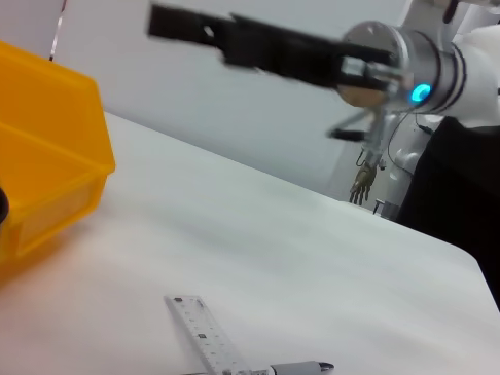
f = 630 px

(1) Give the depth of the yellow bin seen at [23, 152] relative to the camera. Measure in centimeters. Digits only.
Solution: 48.3
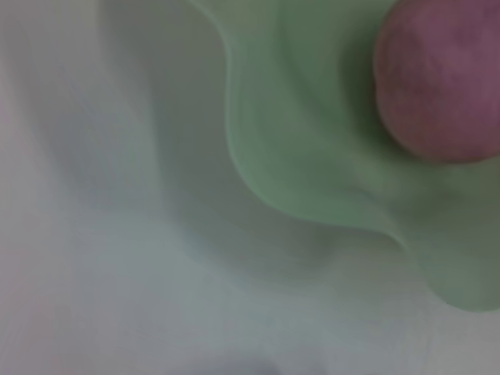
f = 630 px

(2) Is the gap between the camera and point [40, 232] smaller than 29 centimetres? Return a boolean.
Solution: true
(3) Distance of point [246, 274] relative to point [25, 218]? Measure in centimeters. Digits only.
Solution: 7.4
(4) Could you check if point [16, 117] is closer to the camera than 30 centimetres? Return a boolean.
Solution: true
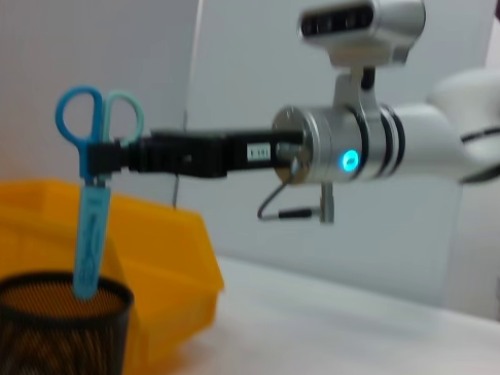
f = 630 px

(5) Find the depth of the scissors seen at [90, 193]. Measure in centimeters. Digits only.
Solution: 38.7
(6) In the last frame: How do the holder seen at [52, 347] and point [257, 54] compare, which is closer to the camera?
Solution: holder seen at [52, 347]
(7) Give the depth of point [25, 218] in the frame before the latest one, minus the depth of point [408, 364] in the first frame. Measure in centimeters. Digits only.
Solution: -29.1
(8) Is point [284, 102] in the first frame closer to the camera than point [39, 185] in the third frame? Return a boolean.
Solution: false
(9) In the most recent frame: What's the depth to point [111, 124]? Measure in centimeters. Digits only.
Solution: 74.9
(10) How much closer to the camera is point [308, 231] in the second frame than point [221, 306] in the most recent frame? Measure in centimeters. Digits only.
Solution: 46.8
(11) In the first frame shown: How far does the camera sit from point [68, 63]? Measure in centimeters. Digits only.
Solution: 79.9
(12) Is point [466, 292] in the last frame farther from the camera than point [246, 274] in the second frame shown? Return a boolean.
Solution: true
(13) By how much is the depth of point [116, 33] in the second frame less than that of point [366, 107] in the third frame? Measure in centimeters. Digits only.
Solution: 28.8
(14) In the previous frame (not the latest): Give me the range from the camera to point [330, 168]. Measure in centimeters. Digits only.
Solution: 23.4
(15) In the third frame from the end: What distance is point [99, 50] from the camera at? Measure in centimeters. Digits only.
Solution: 79.0
